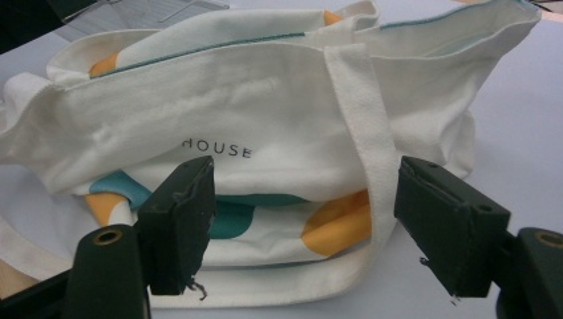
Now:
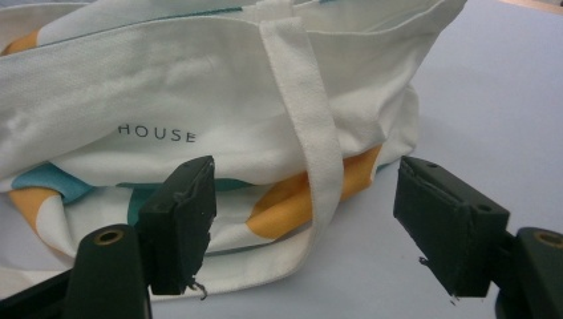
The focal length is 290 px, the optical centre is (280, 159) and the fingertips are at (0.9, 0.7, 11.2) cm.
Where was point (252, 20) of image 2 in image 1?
[315, 45]
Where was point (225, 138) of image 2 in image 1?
[280, 155]
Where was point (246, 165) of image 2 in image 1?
[302, 182]
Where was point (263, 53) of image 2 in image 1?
[325, 76]
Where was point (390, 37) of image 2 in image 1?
[450, 61]
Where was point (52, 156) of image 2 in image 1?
[125, 165]
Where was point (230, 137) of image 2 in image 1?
[285, 154]
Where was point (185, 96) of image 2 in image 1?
[246, 114]
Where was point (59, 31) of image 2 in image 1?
[135, 53]
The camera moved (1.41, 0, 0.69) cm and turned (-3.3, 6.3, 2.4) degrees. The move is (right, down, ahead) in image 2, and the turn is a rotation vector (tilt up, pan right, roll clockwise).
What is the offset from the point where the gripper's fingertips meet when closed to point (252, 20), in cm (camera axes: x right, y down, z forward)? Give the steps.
In image 1: (315, 45)
Lens distortion: small
Corrected for the turn = (315, 45) rotated by (3.3, -6.3, -2.4) degrees = (278, 25)
Shift in x = 278 - 252 = 26 px
Pixels from centre = 278 - 280 = -2 px
Depth = (focal length * move right - pixels from centre * move ahead) / shift = (290 * 1.41 - (-2) * 0.69) / 26 = (408.9 - (-1.38)) / 26 = 410.28 / 26 = 15.8 cm
Right of the camera = (x - centre x) * depth / focal length = (252 - 280) * 15.8 / 290 = -1.5 cm
Down from the camera = (y - centre y) * depth / focal length = (20 - 159) * 15.8 / 290 = -7.6 cm
Offset = (right, down, depth) - fingertips = (-1.5, -7.6, 15.8) - (0.9, 0.7, 11.2) = (-2.4, -8.3, 4.6) cm
Would the fingertips close on that exact spot? no
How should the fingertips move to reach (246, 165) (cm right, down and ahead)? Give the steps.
In image 1: (302, 182)
Lens distortion: small
Corrected for the turn = (302, 182) rotated by (3.3, -6.3, -2.4) degrees = (271, 165)
Shift in x = 271 - 246 = 25 px
Pixels from centre = 271 - 280 = -9 px
Depth = (focal length * move right - pixels from centre * move ahead) / shift = (290 * 1.41 - (-9) * 0.69) / 25 = (408.9 - (-6.21)) / 25 = 415.11 / 25 = 16.6 cm
Right of the camera = (x - centre x) * depth / focal length = (246 - 280) * 16.6 / 290 = -1.9 cm
Down from the camera = (y - centre y) * depth / focal length = (165 - 159) * 16.6 / 290 = 0.3 cm
Offset = (right, down, depth) - fingertips = (-1.9, 0.3, 16.6) - (0.9, 0.7, 11.2) = (-2.8, -0.4, 5.4) cm
Would the fingertips close on that exact spot? no
